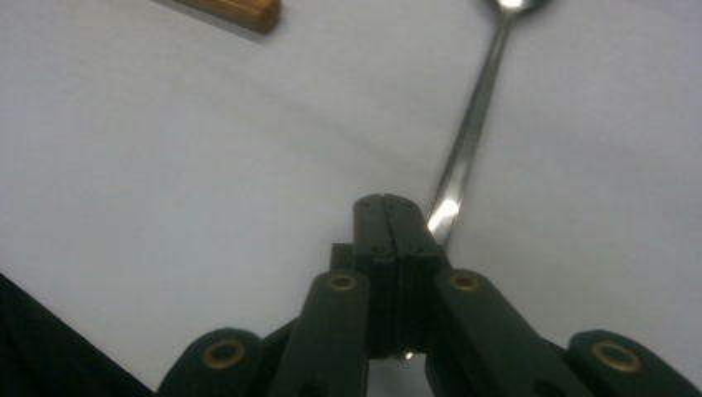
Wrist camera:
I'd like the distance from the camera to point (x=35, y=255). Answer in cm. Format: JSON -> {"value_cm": 11.6}
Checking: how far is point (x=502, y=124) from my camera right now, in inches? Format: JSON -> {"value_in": 5.1}
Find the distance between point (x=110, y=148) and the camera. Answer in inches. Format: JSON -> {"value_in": 5.1}
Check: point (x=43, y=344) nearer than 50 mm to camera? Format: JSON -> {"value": false}
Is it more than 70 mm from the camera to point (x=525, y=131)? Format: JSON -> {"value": true}
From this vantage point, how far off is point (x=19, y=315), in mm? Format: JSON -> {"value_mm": 111}
